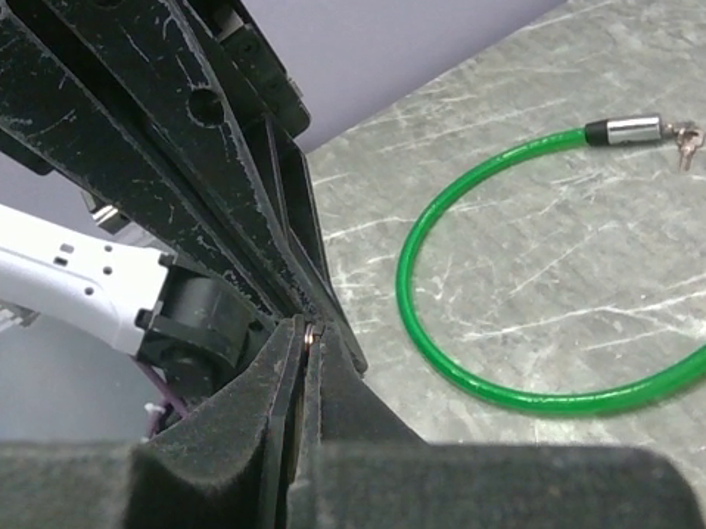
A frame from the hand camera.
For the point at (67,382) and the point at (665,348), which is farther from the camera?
the point at (67,382)
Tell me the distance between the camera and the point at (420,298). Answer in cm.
about 53.7 cm
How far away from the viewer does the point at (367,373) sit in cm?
about 51.5 cm
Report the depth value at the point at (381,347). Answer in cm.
about 52.4 cm
